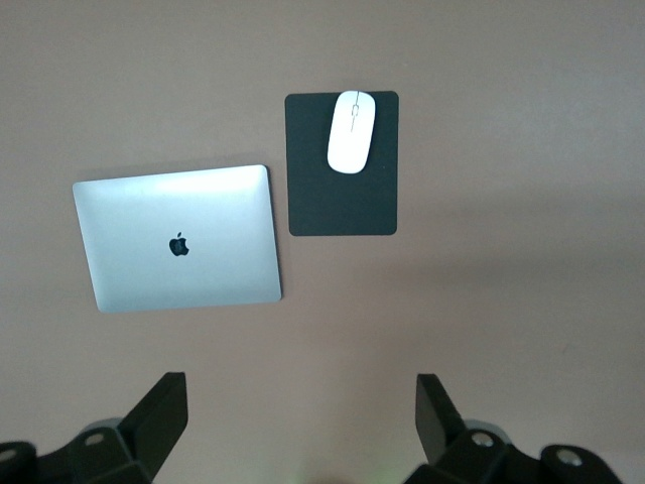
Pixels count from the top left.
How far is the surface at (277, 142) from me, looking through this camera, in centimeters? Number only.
57.8

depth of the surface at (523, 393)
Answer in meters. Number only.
0.641

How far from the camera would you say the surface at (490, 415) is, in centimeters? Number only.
65.1

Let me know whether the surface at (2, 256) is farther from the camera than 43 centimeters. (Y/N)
Y

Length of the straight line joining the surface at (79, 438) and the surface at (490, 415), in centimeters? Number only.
68.5

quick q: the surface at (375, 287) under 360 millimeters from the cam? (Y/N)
N

